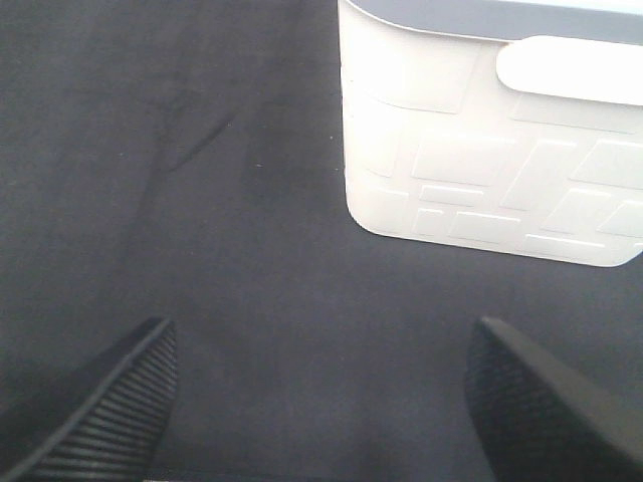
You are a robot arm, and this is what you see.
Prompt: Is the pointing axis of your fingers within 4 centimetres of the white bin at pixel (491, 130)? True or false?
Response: False.

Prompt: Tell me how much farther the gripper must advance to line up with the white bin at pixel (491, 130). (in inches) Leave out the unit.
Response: 5.8

